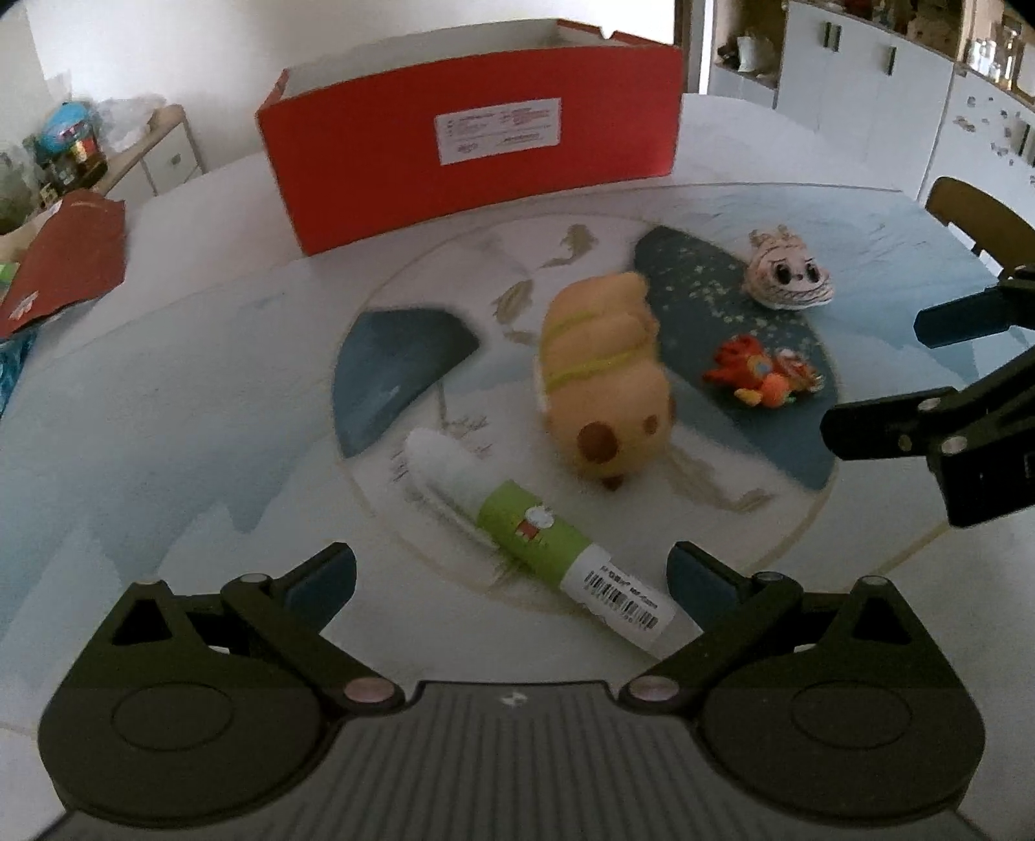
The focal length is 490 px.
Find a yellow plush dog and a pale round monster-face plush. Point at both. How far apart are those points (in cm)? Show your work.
Yellow plush dog: pixel (602, 382), depth ≈ 15.8 cm
Pale round monster-face plush: pixel (786, 275), depth ≈ 21.8 cm
Gap in the image plane ≈ 13.4 cm
Depth gap = 21.8 − 15.8 = 6.0 cm
Distance = √(gap in the image plane² + depth gap²) = √(13.4² + 6.0²) = 14.7 cm
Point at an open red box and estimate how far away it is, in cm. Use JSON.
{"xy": [473, 146], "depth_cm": 27.0}
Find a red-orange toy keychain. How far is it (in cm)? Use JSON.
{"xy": [764, 379], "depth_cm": 18.7}
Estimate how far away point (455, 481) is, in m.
0.171
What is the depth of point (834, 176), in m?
0.346
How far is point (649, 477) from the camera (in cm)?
17.9
